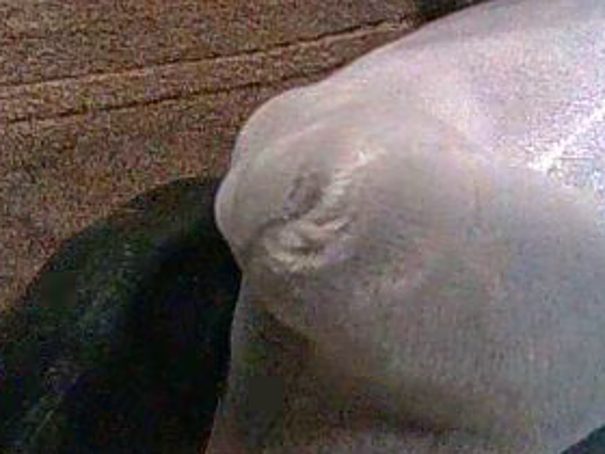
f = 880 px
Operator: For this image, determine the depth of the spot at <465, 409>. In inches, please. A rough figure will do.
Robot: 3 inches.
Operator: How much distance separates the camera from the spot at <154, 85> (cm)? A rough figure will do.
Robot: 13 centimetres.
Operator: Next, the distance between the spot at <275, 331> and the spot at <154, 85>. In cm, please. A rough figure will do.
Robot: 5 centimetres.
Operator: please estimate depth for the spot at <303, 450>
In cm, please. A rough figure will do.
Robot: 9 centimetres.
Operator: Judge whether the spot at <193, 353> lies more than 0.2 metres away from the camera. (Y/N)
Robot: N.
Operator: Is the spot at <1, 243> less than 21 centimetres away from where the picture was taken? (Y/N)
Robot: Y.
